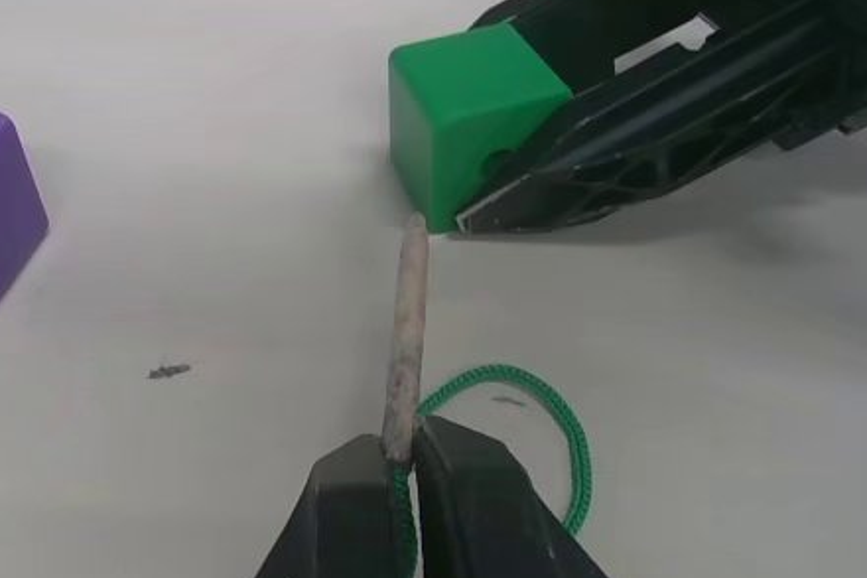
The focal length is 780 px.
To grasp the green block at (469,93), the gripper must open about 4 centimetres.
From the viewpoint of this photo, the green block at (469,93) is 15 centimetres away.
